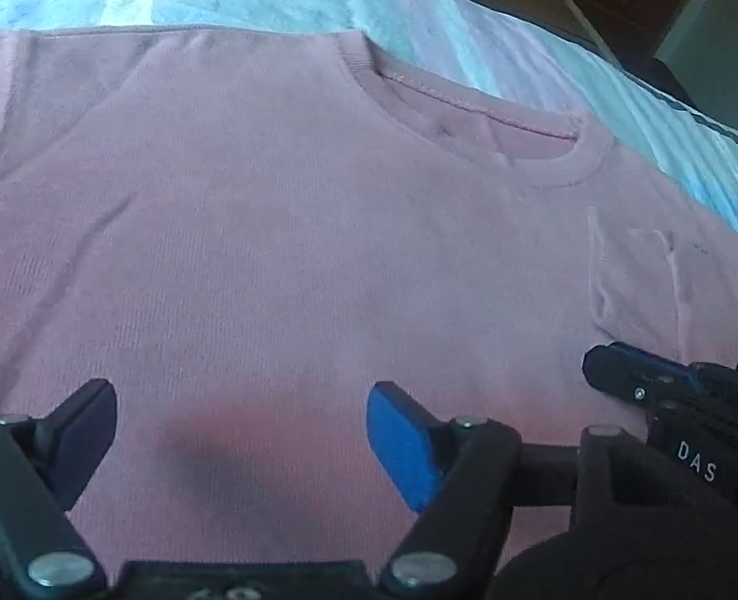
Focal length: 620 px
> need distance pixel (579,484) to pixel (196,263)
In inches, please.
6.3 in
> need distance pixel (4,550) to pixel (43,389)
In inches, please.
4.5 in
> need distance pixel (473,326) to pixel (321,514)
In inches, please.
4.1 in
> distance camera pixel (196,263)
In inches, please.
8.3 in
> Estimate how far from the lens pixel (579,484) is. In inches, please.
3.4 in
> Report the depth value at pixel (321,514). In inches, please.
7.1 in
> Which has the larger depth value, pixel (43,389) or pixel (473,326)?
Pixel (473,326)
